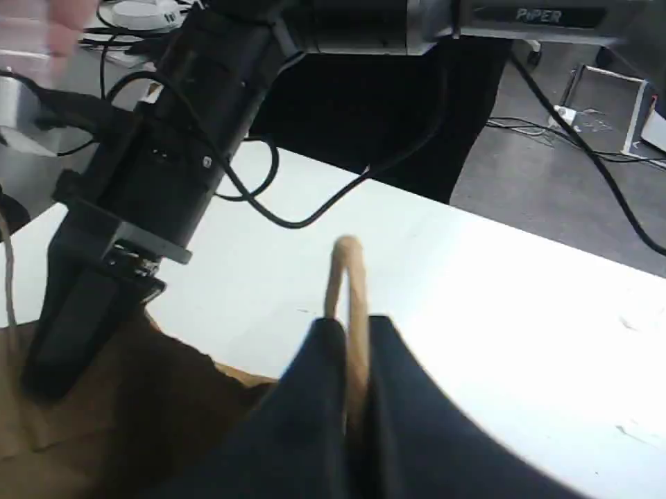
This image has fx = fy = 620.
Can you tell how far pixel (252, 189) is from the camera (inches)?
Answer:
About 31.0 inches.
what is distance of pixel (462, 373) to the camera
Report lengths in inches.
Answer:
That's 24.0 inches.
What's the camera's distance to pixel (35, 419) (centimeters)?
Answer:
Close to 29.9 centimeters.
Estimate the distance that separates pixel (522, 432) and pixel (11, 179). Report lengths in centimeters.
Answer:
Looks like 132.2 centimeters.
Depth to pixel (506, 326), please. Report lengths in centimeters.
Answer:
Roughly 65.8 centimeters from the viewpoint.
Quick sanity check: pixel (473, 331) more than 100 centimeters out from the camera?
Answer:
No
